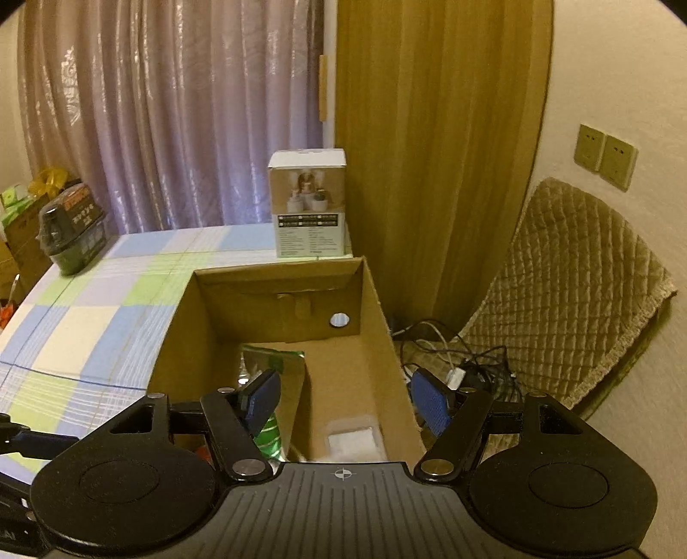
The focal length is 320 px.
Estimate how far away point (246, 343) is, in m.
0.44
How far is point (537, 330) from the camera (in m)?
0.59
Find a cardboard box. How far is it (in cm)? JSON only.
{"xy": [306, 179], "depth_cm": 51.1}
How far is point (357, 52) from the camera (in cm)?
49.4
